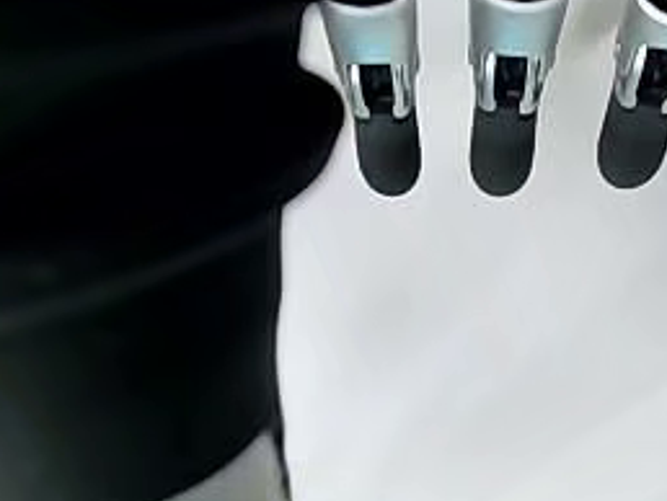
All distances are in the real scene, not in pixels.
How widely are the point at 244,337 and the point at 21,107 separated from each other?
0.051m

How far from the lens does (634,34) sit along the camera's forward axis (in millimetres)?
130

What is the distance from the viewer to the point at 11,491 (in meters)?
0.107

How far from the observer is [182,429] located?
4.30 inches

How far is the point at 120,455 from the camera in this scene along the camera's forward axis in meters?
0.107

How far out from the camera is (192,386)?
0.349 ft

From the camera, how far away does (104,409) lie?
3.97 inches

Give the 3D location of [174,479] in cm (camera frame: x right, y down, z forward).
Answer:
(-2.3, 3.3, 11.3)

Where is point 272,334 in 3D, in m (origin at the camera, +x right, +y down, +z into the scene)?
(-0.009, 0.012, 0.117)

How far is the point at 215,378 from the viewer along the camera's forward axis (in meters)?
0.108

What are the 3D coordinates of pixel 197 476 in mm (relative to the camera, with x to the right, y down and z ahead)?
(-20, 33, 115)

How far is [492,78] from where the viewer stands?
5.91 inches

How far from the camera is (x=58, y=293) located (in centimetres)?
8.0
